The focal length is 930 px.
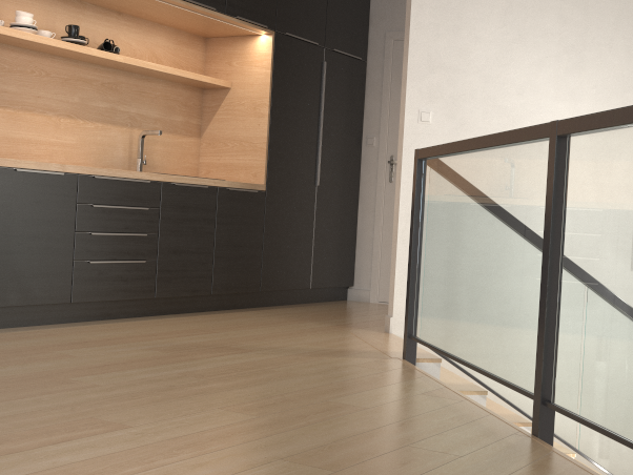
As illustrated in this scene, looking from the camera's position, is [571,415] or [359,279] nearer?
[571,415]

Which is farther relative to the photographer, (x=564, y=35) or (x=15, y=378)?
(x=564, y=35)

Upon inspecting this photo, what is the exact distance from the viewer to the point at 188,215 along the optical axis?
581 cm

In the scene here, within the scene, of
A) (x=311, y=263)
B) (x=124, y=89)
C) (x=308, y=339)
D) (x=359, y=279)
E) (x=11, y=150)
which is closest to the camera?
(x=308, y=339)

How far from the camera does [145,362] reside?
4.00m

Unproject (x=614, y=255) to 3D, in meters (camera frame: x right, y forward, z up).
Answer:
(0.82, 2.51, -0.05)

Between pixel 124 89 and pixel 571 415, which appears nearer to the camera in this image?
pixel 571 415

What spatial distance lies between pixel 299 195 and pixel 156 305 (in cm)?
151

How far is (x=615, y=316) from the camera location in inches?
98.0

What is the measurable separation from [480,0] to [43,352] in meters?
3.13

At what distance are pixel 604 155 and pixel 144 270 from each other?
137 inches

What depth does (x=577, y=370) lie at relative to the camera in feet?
8.84

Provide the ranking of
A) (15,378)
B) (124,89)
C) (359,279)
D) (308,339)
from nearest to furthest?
(15,378) < (308,339) < (124,89) < (359,279)

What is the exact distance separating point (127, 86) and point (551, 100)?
2.70 m

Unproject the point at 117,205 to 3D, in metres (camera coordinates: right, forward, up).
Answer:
(-1.11, 5.36, 0.18)

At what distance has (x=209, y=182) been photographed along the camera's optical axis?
594cm

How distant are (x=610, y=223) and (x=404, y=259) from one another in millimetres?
2869

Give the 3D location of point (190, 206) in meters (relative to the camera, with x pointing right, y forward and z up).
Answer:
(-0.77, 5.82, 0.19)

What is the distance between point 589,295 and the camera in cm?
265

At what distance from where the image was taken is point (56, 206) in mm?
4978

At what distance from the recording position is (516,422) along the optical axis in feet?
15.0

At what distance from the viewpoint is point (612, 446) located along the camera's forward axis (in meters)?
4.63

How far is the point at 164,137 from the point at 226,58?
28.4 inches
